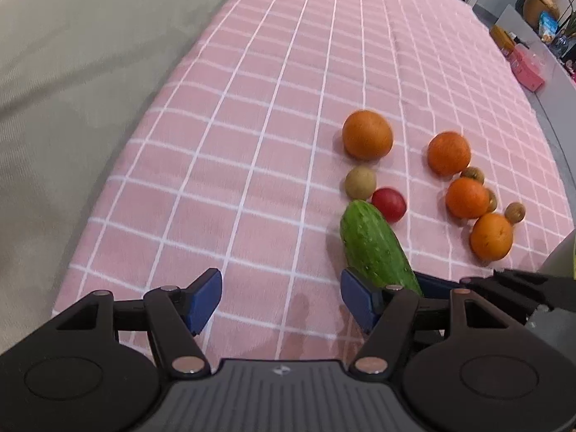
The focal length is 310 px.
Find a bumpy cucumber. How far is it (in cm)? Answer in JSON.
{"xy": [373, 250], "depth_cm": 19.5}
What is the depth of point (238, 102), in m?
0.285
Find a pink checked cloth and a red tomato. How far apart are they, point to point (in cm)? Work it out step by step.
Pink checked cloth: pixel (229, 175), depth ≈ 24.4 cm
Red tomato: pixel (389, 201), depth ≈ 23.9 cm
Difference in the image plane ≈ 12.9 cm
Depth difference = 24.4 - 23.9 = 0.5 cm
Straight-line distance = √(difference in the image plane² + depth difference²) = √(12.9² + 0.5²) = 12.9 cm
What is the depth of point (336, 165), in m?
0.271
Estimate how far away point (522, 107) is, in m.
0.447
